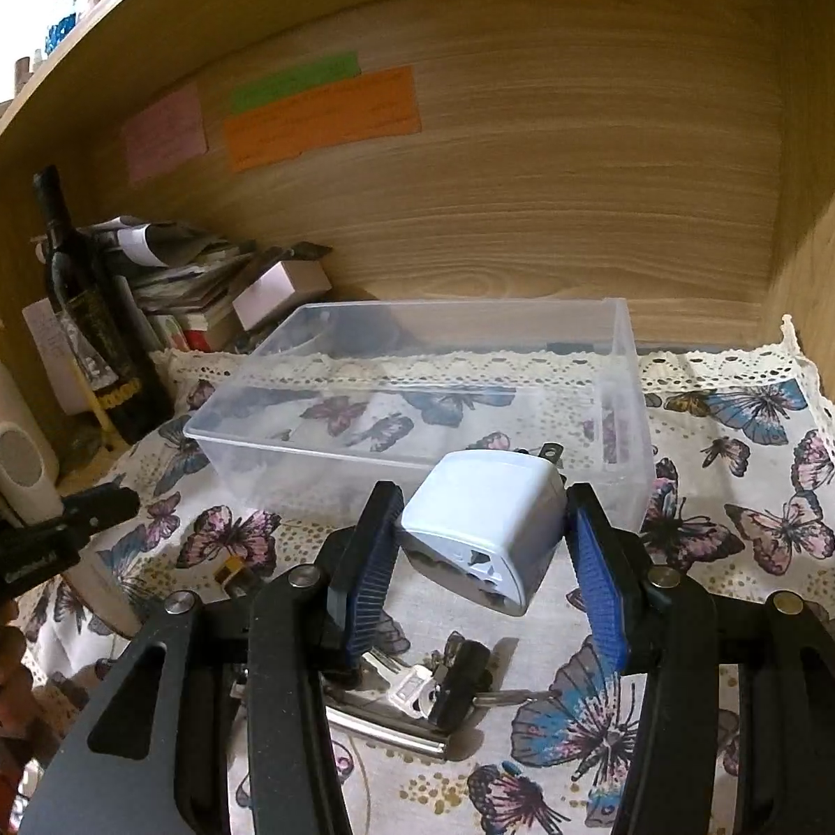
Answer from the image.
<question>Width across the white charger at (482,524), please.
A) 13.1 cm
B) 3.8 cm
C) 7.0 cm</question>
<answer>B) 3.8 cm</answer>
<question>distance from the dark bottle at (121,376) to the small white box at (287,285)?
A) 81.4 cm
B) 18.9 cm
C) 9.1 cm
D) 39.3 cm</question>
<answer>B) 18.9 cm</answer>
<question>Which is further off, the white charger at (482,524) or the dark bottle?
A) the white charger
B) the dark bottle</question>
<answer>B) the dark bottle</answer>
